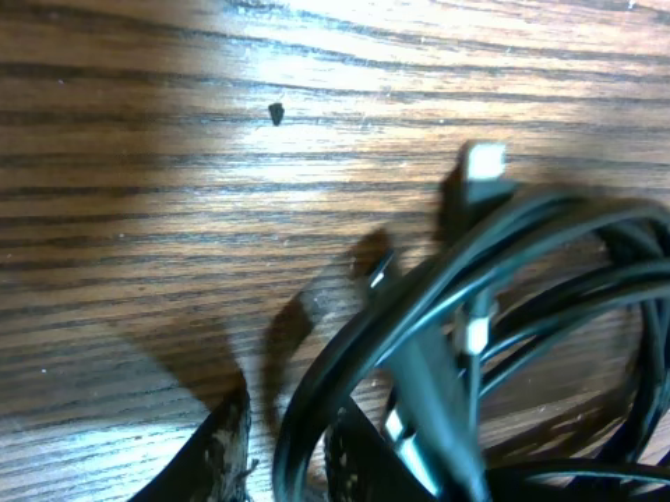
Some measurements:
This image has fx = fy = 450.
pixel (17, 175) depth: 5.9 centimetres.
shallower of pixel (31, 463) and pixel (572, 353): Pixel (31, 463).
pixel (225, 255) camera range: 7.8 centimetres.
line length pixel (31, 463) to pixel (572, 353): 13.8 centimetres.
Euclidean distance pixel (609, 154) to pixel (17, 175): 11.6 centimetres.
